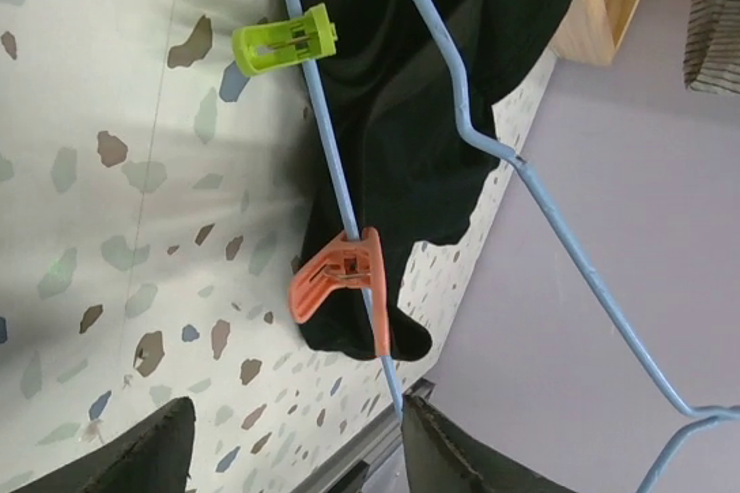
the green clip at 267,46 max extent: 0.030 meters.
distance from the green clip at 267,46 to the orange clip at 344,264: 0.079 meters.
